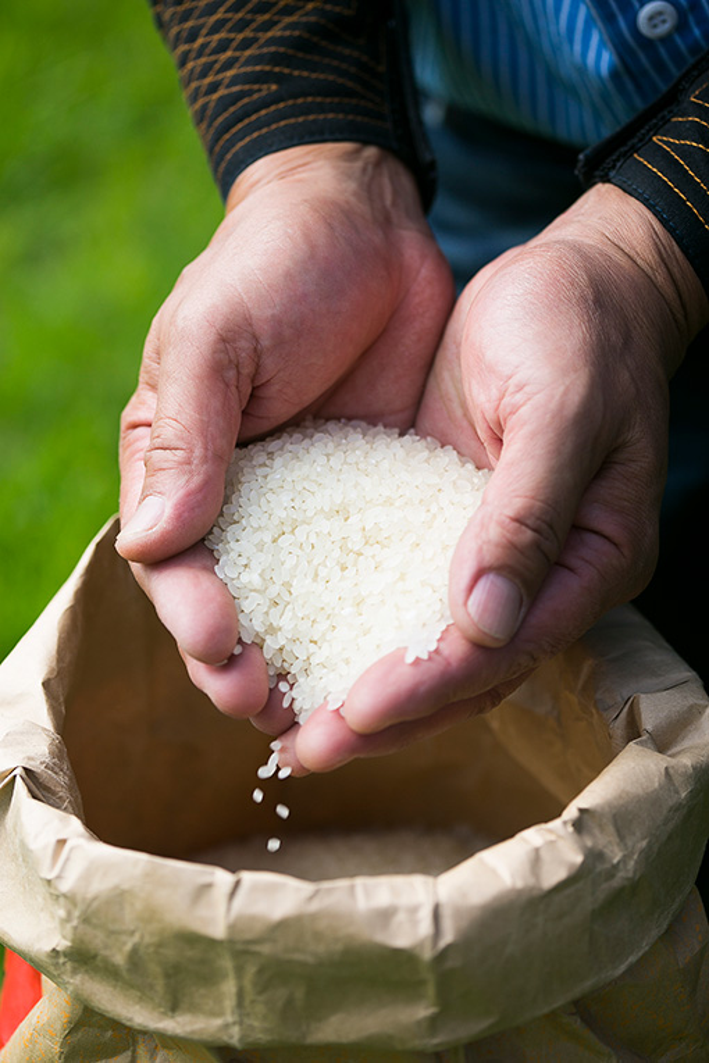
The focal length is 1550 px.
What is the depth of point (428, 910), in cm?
41.0
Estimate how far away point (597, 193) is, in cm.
55.4
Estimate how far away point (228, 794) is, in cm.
60.5
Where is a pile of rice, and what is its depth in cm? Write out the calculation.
Location: (342, 549)
Endpoints: (284, 696), (395, 430)
Size in pixels = √((395 − 284)² + (696 − 430)²) = 288 px
True size ≈ 9.8 cm
Depth = focal length × true size / size in pixels = 1550 × 9.8 / 288 = 52.7 cm
